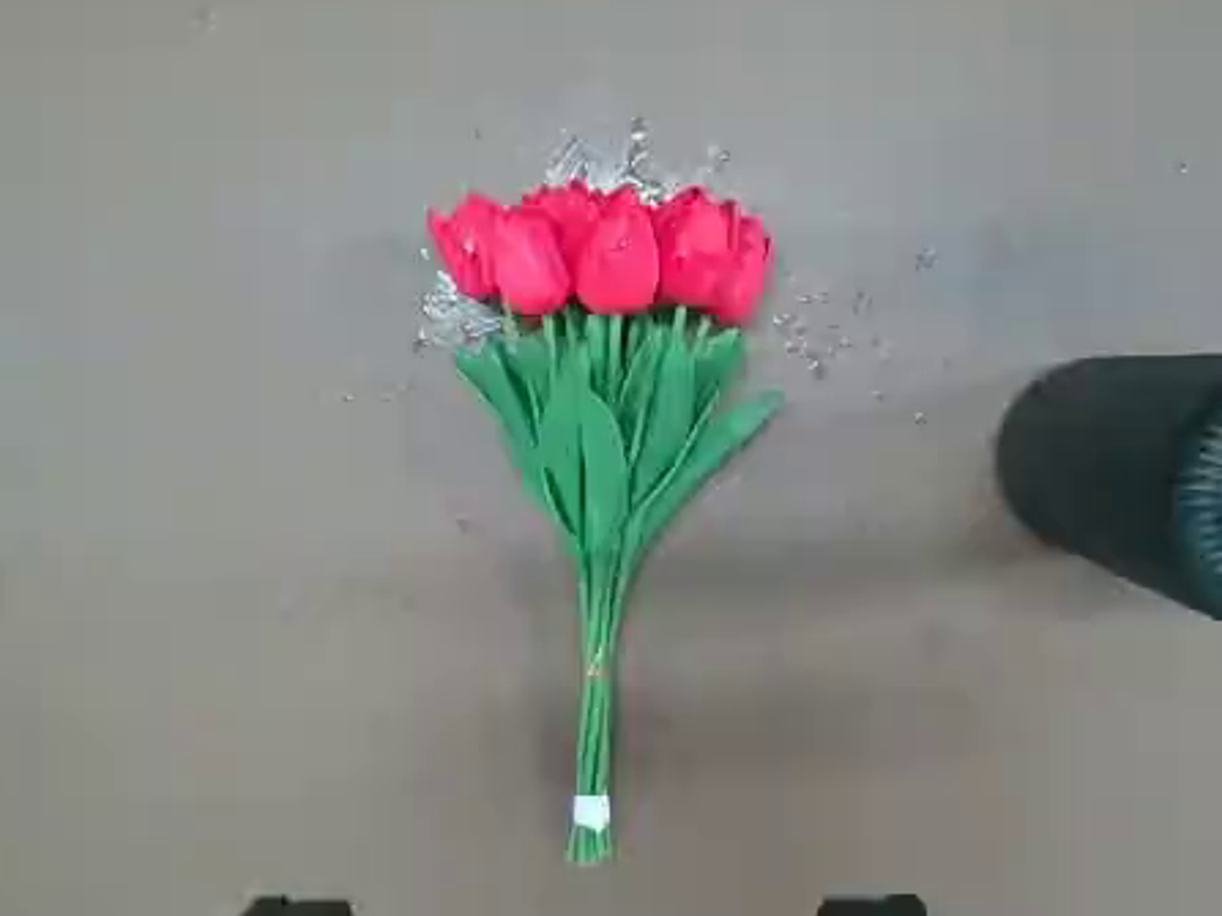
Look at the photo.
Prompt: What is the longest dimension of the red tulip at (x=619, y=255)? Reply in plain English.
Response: About 2 inches.

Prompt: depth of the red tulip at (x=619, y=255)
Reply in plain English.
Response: 18 inches, roughly.

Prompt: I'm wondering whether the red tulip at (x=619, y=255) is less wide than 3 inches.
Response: yes

